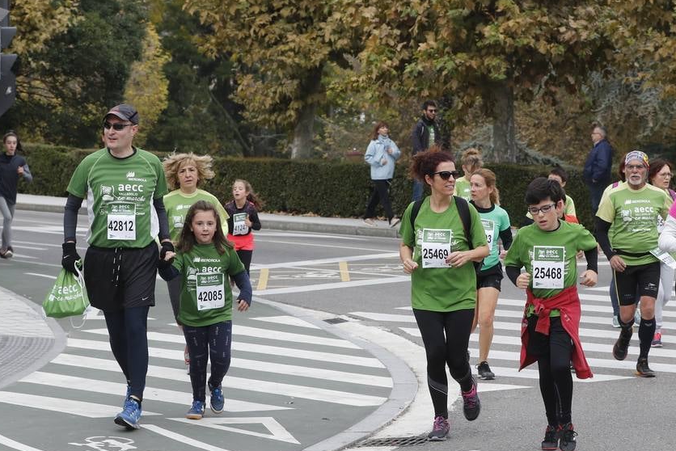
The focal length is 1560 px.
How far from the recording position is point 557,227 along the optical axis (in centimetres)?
897

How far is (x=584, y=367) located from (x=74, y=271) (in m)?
2.99

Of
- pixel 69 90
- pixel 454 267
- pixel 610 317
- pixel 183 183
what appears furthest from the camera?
pixel 69 90

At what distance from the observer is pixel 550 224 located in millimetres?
8923

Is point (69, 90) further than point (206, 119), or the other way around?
point (206, 119)

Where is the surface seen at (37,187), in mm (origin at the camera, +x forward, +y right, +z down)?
(38417, -7347, -940)

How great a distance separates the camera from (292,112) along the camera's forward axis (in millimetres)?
35257

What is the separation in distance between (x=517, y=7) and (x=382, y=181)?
389 centimetres

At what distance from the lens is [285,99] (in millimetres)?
35890

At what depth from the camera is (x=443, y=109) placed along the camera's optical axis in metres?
32.1

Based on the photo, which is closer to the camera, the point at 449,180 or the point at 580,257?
the point at 449,180

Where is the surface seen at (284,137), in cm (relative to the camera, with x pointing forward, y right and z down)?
(6658, -229, -374)

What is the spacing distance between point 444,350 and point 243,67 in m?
61.3

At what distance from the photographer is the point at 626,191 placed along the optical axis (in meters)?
12.0

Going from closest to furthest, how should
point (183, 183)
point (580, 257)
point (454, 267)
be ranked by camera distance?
1. point (454, 267)
2. point (183, 183)
3. point (580, 257)

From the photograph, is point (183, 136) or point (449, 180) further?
point (183, 136)

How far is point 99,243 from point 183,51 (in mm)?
64280

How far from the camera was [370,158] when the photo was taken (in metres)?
27.6

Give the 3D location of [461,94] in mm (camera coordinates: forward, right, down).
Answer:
(28992, 2299, -2451)

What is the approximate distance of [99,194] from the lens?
9.04 meters

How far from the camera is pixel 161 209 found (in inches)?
367

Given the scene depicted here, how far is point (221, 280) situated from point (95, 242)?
0.92 m

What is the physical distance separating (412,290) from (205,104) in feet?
210
